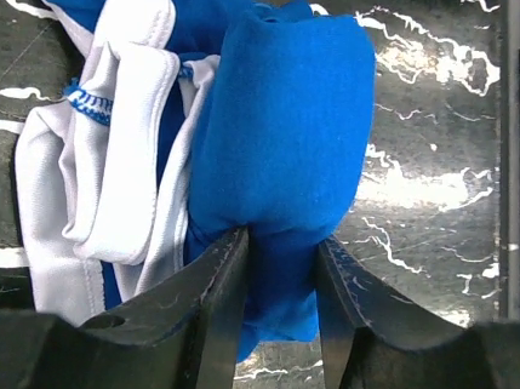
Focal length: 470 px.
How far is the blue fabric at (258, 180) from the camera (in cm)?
12.9
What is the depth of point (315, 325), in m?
0.16
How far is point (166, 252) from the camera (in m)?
0.13
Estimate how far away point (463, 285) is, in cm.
23.2
